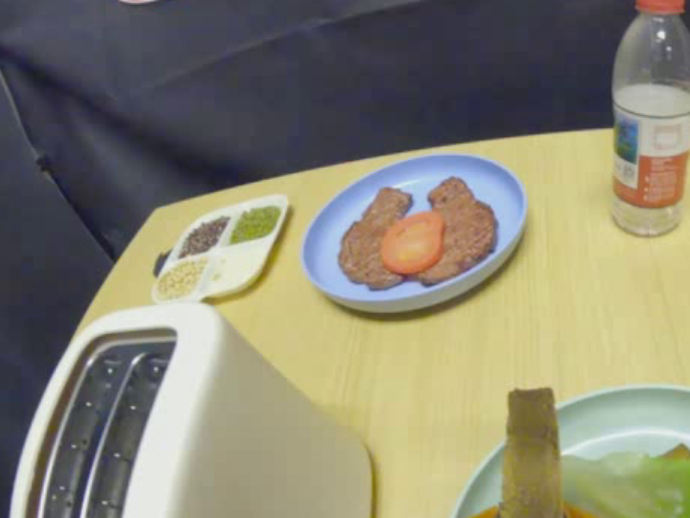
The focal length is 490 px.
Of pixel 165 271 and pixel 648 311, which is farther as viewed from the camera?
pixel 165 271

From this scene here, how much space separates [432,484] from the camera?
0.252 meters

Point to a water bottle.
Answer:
(654, 120)

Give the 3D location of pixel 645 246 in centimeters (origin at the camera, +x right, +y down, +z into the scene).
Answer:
(23.9, -1.5, 33.8)

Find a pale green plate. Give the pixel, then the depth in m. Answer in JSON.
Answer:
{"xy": [672, 416], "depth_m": 0.207}

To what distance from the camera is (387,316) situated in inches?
14.90

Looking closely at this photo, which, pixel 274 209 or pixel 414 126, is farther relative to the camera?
pixel 414 126

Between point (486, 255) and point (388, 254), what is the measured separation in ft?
0.261

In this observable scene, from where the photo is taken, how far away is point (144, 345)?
0.206 m

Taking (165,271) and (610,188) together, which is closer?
(610,188)

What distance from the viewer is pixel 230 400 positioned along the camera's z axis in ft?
0.544

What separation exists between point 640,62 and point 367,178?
11.66 inches

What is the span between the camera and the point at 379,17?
571 millimetres

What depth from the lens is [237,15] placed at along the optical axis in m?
0.597

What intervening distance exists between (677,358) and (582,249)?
0.140 metres

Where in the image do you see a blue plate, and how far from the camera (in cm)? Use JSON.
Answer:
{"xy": [415, 233], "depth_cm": 40.2}

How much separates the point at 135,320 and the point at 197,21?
23.59 inches

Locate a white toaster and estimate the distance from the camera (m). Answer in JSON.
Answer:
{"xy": [181, 505], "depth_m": 0.126}

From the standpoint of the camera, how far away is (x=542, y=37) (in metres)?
0.532

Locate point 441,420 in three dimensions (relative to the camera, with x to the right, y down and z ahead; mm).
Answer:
(56, 115, 285)

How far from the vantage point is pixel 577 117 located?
59.4 cm
